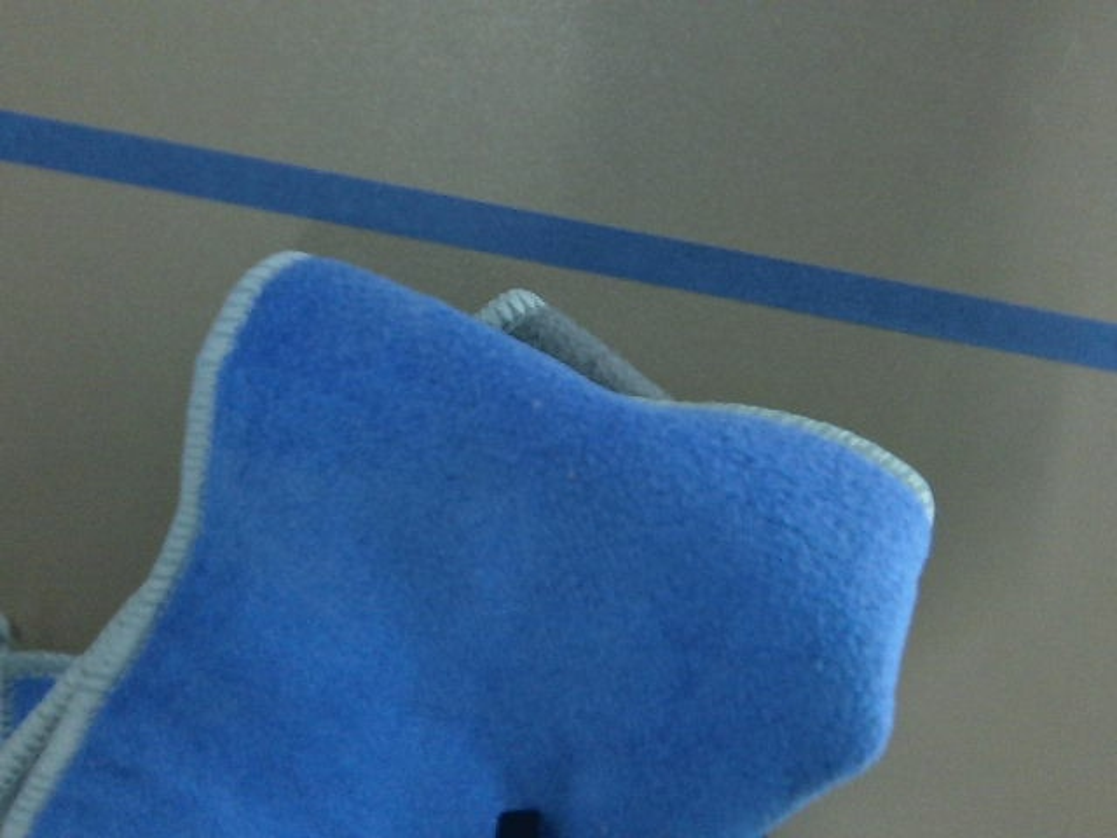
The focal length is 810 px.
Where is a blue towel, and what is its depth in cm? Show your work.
Location: (526, 627)
Endpoints: (164, 545), (929, 545)
Apparent size = 929 - 164 = 765 px
Physical size ≈ 14.5 cm
Depth = focal length × physical size / apparent size = 810 × 14.5 / 765 = 15.4 cm
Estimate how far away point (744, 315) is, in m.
0.178
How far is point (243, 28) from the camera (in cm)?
17.0
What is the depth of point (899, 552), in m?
0.141
